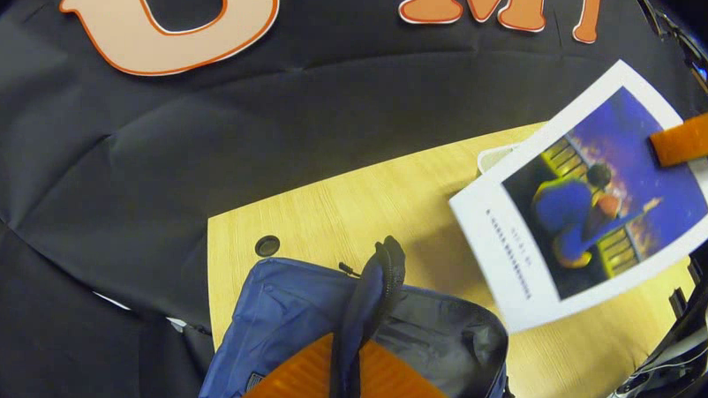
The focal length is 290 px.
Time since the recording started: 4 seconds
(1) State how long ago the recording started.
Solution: The recording started 4 seconds ago.
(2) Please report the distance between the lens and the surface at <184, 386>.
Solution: 447 mm
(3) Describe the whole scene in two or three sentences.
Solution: A light wooden tabletop stands against a black sheet decorated with large orange-edged cutout letters. A dark blue bag sits on the table with orange gripper fingers by its strap, and on the right another orange finger is at a white-bordered print of a colourful illustration.
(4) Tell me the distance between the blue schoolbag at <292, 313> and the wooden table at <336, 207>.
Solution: 323 mm
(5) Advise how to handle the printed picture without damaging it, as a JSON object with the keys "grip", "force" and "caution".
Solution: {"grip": "pinch it flat near an edge or on the white border", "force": "light", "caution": "avoid bending, creasing or scraping the printed surface"}
